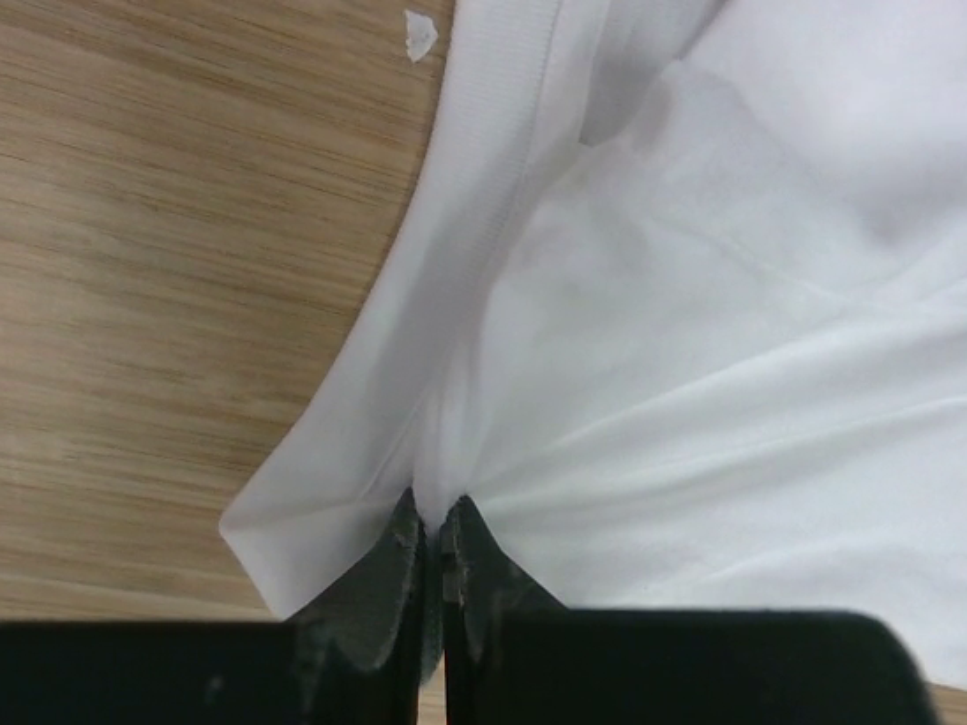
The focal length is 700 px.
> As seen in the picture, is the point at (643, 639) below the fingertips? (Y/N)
Y
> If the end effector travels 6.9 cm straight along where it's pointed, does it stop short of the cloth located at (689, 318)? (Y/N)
N
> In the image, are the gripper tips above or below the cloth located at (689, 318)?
below
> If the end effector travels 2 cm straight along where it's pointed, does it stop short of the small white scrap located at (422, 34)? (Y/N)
Y
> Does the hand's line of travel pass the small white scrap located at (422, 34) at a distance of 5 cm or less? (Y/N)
N
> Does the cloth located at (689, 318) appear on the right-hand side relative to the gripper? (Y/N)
Y
